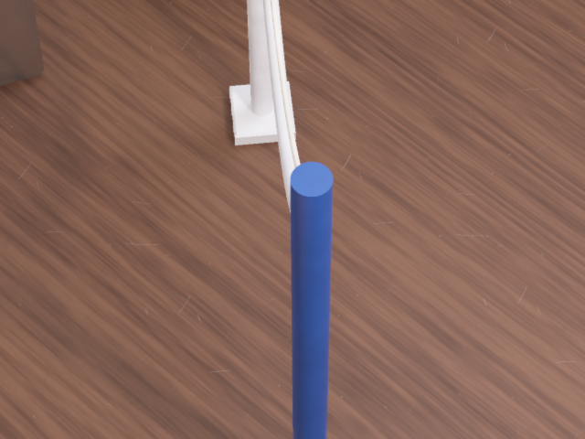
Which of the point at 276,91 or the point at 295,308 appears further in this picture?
the point at 276,91

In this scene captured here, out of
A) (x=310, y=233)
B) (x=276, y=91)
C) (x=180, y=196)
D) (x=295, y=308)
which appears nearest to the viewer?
(x=310, y=233)

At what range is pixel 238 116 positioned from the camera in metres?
1.57

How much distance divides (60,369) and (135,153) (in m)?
0.22

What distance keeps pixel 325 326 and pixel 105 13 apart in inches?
24.32

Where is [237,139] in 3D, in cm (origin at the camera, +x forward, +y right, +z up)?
(156.2, -4.8, 7.0)

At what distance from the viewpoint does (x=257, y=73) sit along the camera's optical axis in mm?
1521

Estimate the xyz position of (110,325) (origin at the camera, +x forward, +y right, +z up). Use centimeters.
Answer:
(146.9, -15.0, -8.7)

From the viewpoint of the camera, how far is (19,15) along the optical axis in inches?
59.91

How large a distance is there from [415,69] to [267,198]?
195 millimetres

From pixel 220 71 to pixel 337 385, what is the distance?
338 mm

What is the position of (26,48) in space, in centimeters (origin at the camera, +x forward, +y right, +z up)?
(156.9, -23.4, 15.0)

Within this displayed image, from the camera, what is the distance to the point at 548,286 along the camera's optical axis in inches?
58.56

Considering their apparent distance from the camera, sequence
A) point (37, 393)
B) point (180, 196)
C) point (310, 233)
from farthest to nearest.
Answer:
point (180, 196), point (37, 393), point (310, 233)

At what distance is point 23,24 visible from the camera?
1535 mm

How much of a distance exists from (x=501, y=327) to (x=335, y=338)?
0.447 ft

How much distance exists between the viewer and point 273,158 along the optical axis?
156.3 cm

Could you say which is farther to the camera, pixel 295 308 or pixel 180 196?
pixel 180 196

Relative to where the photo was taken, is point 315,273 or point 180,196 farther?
point 180,196

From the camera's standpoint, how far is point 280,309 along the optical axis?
1.48 meters

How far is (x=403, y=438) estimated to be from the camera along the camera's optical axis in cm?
140.9

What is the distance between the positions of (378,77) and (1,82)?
1.114 ft

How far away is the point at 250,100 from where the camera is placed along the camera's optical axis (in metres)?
1.56
